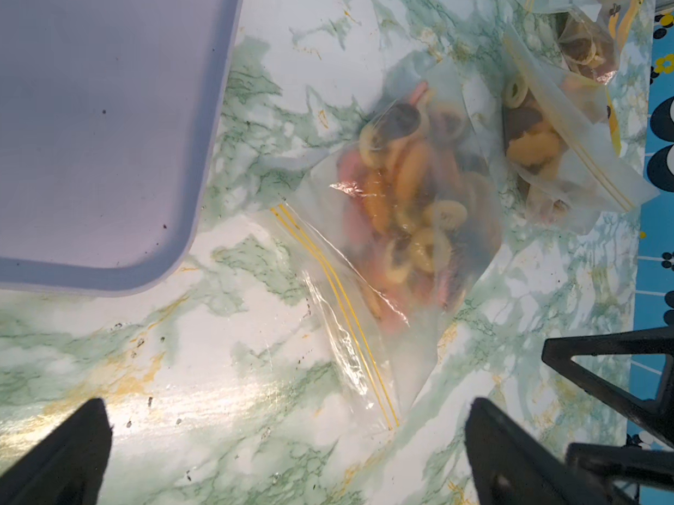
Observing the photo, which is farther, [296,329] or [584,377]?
[584,377]

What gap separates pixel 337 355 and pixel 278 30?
0.20 meters

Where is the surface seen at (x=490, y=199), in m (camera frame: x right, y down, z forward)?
(0.131, -0.045, 0.345)

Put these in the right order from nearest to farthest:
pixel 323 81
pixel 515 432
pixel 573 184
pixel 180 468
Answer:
pixel 515 432, pixel 180 468, pixel 323 81, pixel 573 184

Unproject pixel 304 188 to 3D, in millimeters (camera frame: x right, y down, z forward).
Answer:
(-22, -40, 236)

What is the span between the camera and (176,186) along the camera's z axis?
0.587 feet

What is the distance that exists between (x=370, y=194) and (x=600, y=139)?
0.20m

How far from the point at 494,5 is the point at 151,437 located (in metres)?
0.44

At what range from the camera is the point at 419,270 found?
1.006ft

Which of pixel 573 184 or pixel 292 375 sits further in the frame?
pixel 573 184

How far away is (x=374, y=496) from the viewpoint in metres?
0.31

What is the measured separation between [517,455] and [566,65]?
0.52 metres

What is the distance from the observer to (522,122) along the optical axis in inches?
14.59

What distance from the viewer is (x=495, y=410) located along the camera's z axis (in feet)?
0.32

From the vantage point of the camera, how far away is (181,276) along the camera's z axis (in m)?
0.19

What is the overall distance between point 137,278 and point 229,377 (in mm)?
80

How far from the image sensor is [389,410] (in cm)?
31.1

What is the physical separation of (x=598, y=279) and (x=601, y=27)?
1.051ft

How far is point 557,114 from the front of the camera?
337 mm

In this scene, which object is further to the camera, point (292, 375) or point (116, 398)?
point (292, 375)

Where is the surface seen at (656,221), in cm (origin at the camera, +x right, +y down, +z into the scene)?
(54.6, -5.7, 73.3)

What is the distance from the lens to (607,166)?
32.8 cm

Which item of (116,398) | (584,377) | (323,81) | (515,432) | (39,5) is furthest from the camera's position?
(584,377)
